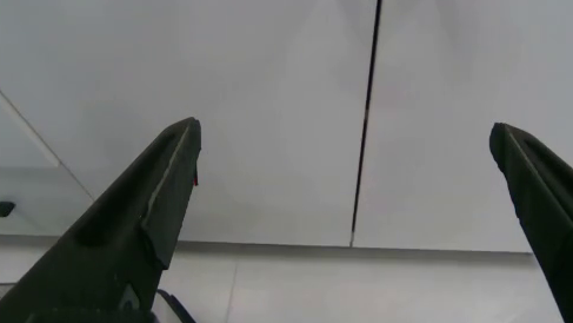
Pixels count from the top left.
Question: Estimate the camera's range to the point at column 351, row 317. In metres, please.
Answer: The point at column 351, row 317 sits about 0.604 m away.

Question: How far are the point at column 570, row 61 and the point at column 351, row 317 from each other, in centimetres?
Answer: About 46.7 cm, straight-line.

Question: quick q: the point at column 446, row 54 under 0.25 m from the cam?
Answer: No.

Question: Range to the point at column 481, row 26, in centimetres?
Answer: Depth: 28.8 cm.

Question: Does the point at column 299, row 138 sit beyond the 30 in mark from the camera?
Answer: No.

